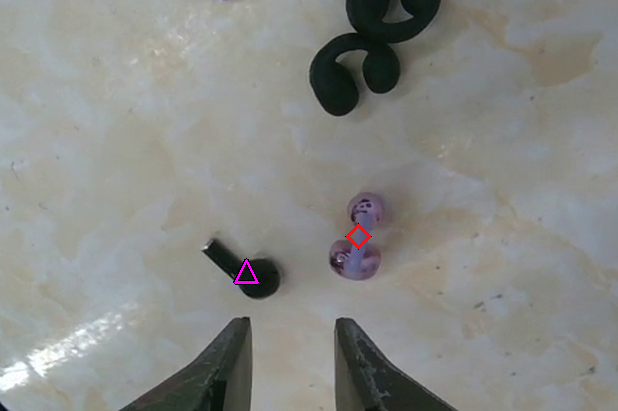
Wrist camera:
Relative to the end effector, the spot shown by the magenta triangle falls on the left.
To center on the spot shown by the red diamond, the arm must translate right.
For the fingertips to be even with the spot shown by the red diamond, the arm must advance 0.039 m.
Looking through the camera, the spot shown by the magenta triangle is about 0.202 m away.
